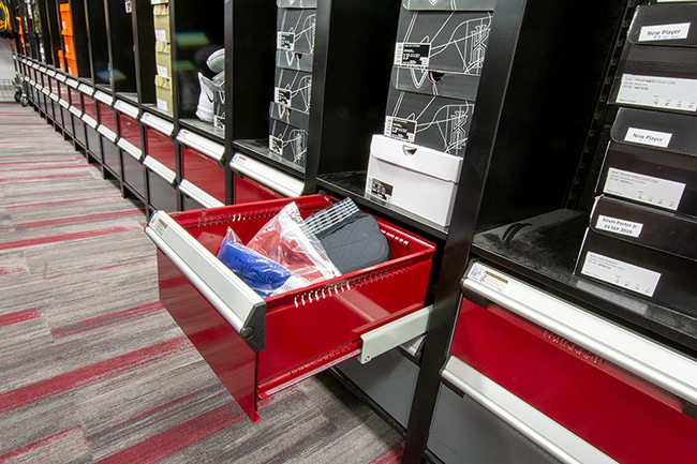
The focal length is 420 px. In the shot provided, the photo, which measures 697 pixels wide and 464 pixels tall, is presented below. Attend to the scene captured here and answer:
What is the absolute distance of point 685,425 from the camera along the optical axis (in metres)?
0.68

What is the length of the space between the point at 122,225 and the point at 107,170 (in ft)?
3.57

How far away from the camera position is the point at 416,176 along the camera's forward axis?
3.59 feet

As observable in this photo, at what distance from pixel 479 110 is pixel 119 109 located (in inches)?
107

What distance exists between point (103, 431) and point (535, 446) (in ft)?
3.98

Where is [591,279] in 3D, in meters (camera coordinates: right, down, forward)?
(0.46, 0.09, 0.81)

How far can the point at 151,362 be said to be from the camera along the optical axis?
5.19ft

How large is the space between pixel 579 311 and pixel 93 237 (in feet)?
8.61

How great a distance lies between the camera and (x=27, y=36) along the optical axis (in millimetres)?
5570

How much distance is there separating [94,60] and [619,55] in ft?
11.5

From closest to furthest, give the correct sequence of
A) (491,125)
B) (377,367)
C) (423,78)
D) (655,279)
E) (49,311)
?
(655,279) → (491,125) → (423,78) → (377,367) → (49,311)

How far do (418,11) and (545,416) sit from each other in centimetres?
96

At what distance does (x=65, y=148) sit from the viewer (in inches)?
176

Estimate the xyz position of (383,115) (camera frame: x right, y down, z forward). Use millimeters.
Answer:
(122, -410, 1491)

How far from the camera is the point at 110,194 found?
10.7 ft

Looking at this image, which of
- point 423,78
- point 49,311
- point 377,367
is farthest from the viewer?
point 49,311

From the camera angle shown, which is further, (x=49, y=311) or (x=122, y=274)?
(x=122, y=274)

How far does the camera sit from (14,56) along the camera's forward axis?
6879 mm

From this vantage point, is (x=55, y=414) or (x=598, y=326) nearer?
(x=598, y=326)

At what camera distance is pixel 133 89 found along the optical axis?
3062 millimetres

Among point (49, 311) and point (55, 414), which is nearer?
point (55, 414)

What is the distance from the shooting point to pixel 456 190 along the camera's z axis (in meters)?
1.00

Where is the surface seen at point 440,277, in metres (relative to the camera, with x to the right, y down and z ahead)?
(0.22, 0.11, 1.03)
